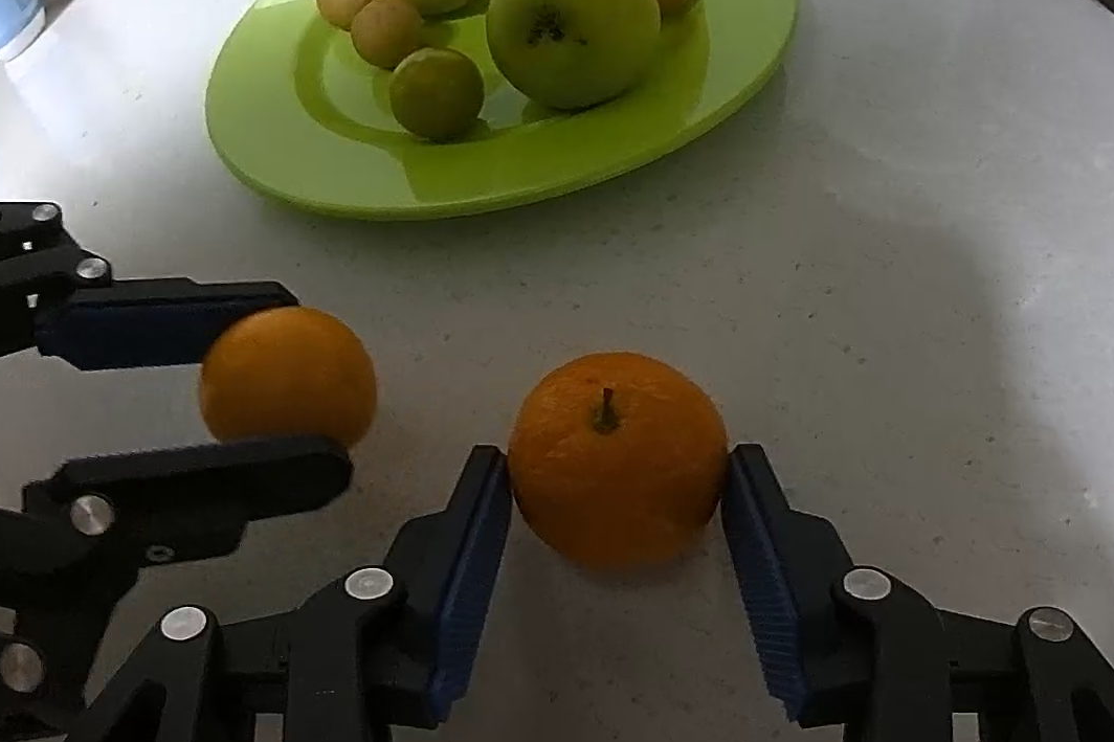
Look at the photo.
Q: Ignore everything else; how wide is the smooth orange at column 615, row 448? Report lengths in mm. No need to be exact.
A: 38 millimeters.
Q: distance camera the smooth orange at column 615, row 448
Report lengths in mm. No need to be exact.
A: 103 millimeters.
Q: How far away does the green plate sit from the point where this was shot? Report lengths in mm. No need to be exact.
A: 192 millimeters.
Q: How much is the distance from the smooth orange at column 615, row 448 to the green plate at column 301, row 122? Report lengths in mm. No need to be exact.
A: 160 millimeters.
